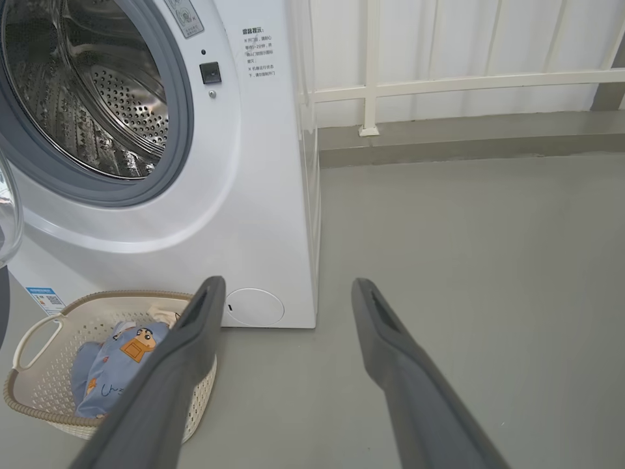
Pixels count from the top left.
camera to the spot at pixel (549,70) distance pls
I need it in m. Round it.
1.07 m
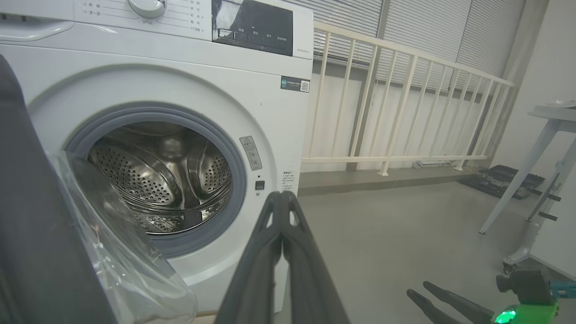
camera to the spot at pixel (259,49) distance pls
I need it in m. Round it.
0.40 m
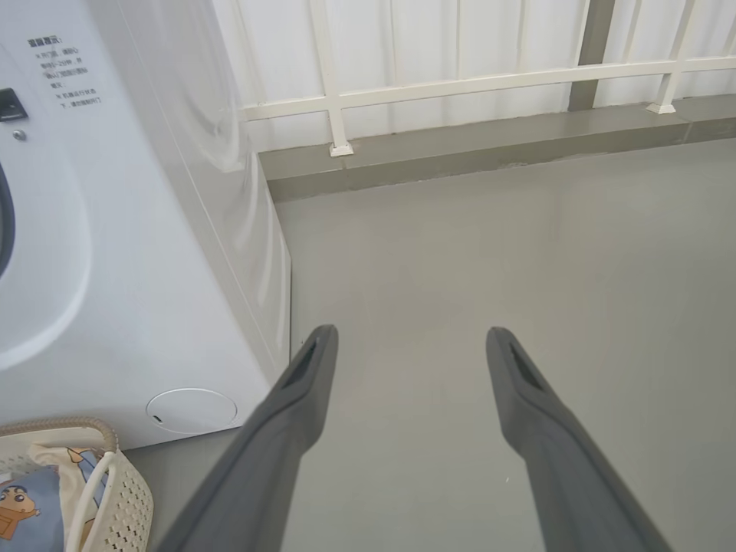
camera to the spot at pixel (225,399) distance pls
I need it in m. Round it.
0.50 m
